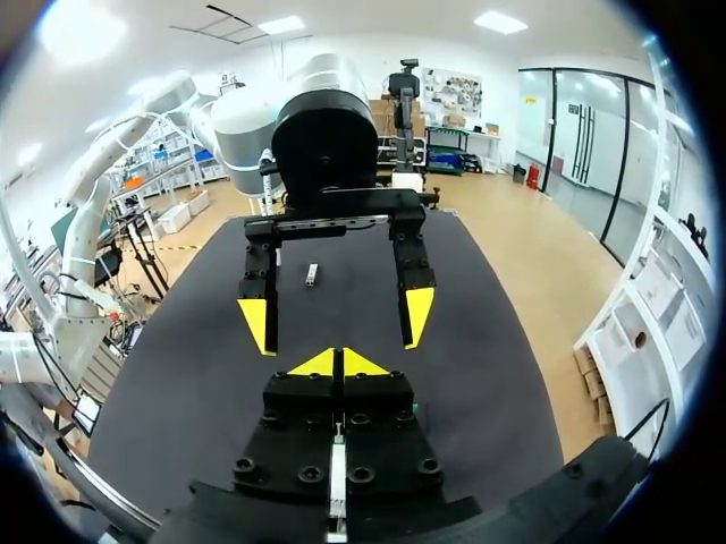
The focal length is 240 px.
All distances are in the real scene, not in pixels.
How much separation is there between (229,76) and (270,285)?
4698 mm

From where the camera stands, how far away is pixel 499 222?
2086mm

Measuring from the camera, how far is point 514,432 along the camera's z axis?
17.8cm

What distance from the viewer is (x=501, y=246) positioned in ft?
5.80

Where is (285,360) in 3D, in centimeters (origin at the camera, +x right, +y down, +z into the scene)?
(-8.4, 13.1, 29.7)

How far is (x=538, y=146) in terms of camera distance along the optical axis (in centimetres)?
288.2

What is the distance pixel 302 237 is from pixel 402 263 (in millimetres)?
81

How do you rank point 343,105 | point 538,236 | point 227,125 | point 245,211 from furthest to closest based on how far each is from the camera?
point 245,211
point 538,236
point 227,125
point 343,105

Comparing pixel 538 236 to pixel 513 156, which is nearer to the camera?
pixel 538 236

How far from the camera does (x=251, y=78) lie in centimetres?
289.4

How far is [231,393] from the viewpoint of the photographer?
253 mm

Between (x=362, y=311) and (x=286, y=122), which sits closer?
(x=286, y=122)

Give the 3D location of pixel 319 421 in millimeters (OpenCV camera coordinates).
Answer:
(-10, 55, 70)

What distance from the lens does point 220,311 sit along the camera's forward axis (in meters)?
0.37

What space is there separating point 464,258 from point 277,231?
402mm

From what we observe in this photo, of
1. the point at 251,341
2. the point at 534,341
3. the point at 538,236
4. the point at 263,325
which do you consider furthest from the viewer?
the point at 538,236

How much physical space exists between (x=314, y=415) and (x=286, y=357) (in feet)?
0.82

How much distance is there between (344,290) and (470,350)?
22.4 centimetres

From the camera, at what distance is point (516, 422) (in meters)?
0.19

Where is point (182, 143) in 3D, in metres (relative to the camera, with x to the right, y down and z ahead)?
(-3.455, -2.524, 3.647)

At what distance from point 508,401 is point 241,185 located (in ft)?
1.58

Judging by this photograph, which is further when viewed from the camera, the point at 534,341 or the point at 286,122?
the point at 534,341

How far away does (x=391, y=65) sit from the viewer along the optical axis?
107.57 inches
